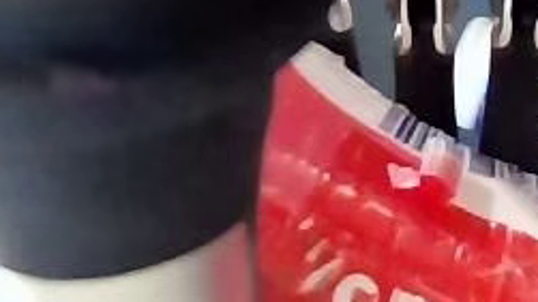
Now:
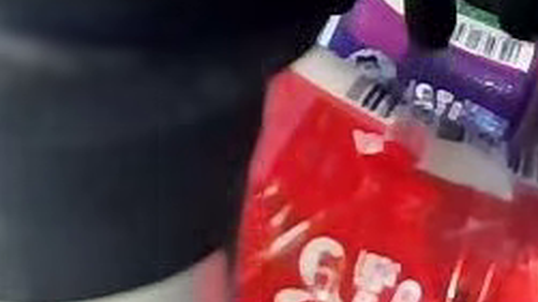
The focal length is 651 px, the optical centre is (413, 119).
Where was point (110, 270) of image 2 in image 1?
on the gripper
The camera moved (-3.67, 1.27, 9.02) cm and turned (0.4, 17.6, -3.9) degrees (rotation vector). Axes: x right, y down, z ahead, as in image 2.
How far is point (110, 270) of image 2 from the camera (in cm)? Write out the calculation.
Match in image 1: it moves with the camera, so can't triangulate
Depth ≈ 7.0 cm
